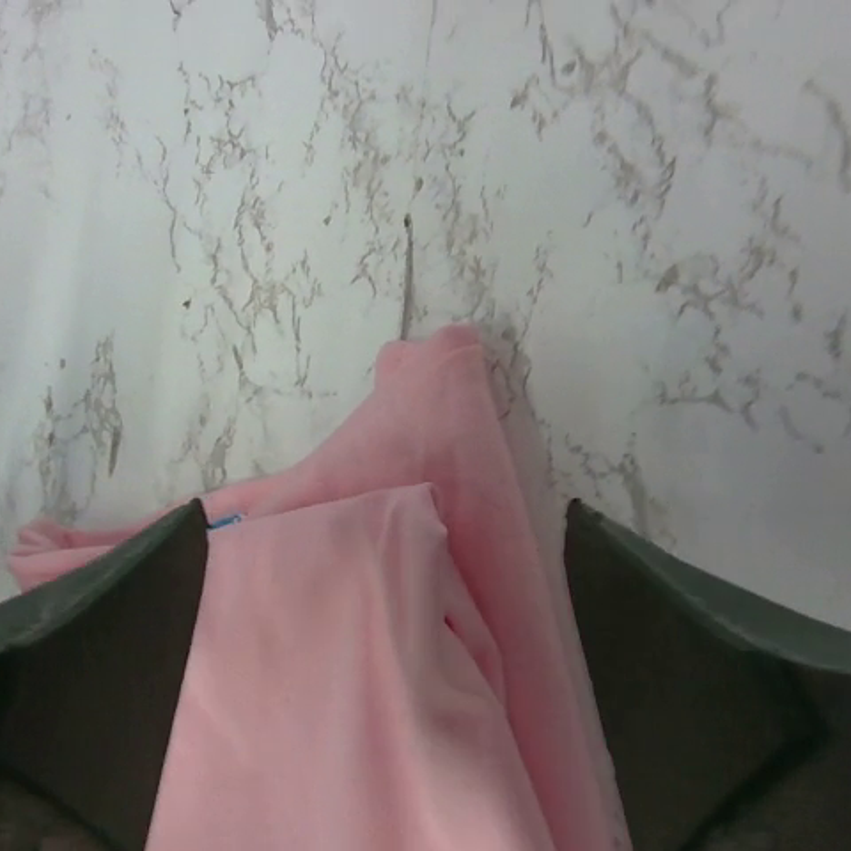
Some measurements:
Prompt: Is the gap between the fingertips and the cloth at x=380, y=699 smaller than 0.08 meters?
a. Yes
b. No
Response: a. Yes

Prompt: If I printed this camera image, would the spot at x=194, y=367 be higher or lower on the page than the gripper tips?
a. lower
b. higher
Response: b. higher

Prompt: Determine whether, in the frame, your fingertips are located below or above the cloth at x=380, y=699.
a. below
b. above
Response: b. above

